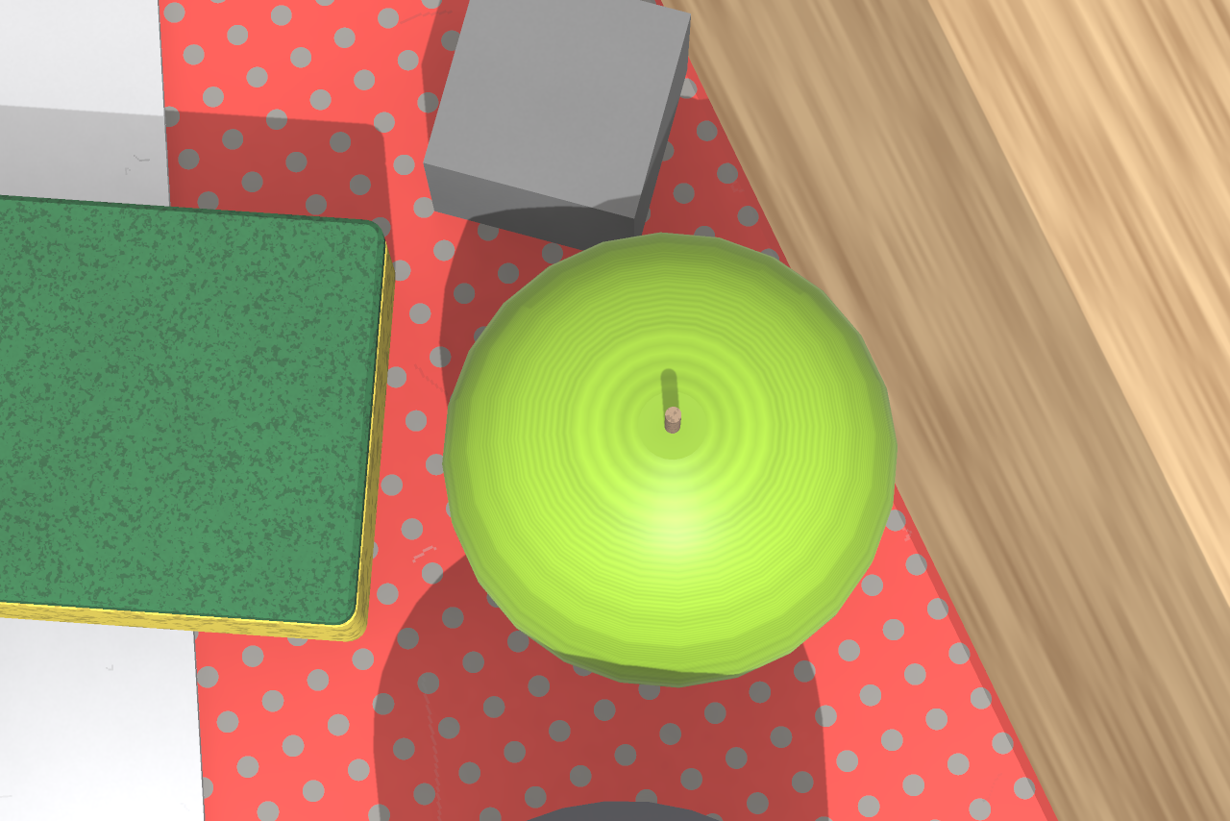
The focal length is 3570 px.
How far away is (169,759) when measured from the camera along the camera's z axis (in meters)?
0.61

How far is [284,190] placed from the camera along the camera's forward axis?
631 millimetres

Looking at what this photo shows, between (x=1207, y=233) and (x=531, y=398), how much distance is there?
796 millimetres

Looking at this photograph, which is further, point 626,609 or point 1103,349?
point 1103,349

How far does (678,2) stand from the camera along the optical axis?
133.6cm

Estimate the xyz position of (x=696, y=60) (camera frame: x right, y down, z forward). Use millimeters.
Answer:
(30, -131, 1332)

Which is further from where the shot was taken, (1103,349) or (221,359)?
(1103,349)

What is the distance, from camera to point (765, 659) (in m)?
0.58

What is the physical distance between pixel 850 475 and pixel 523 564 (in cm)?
5.4

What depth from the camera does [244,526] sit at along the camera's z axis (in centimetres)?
58.6

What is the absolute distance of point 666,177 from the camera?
63.2 centimetres

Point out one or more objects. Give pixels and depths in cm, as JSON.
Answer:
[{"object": "block", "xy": [558, 116], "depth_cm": 59.6}]

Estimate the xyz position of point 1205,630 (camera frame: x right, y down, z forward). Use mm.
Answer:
(214, 80, 1296)

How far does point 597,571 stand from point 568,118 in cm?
8.3

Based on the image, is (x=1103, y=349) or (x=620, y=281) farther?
(x=1103, y=349)

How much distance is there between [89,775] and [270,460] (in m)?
0.07

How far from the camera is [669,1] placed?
1336mm

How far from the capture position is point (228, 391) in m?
0.59
